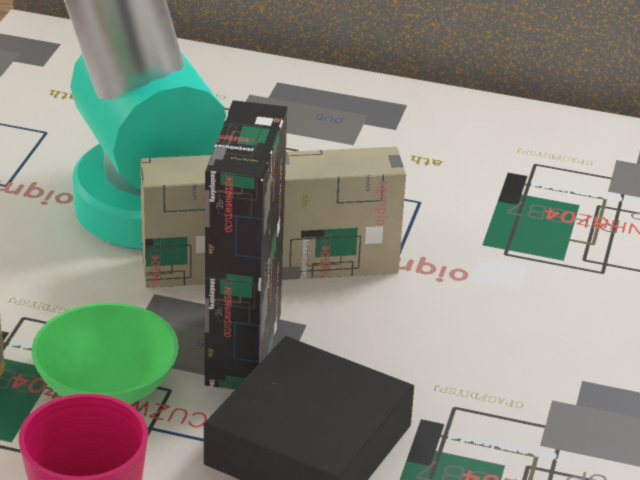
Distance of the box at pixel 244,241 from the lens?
The range from the camera to the box at pixel 244,241 is 118 cm.
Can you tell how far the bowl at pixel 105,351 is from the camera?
The depth of the bowl at pixel 105,351 is 128 cm.
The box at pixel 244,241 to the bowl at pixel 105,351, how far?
The vector from the box at pixel 244,241 to the bowl at pixel 105,351 has a length of 16 cm.
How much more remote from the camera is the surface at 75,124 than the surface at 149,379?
Depth-wise, the surface at 75,124 exceeds the surface at 149,379 by 27 cm.
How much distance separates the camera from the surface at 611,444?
In this image, the depth of the surface at 611,444 is roughly 123 cm.
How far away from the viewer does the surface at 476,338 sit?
The scene depth at the surface at 476,338 is 131 cm.
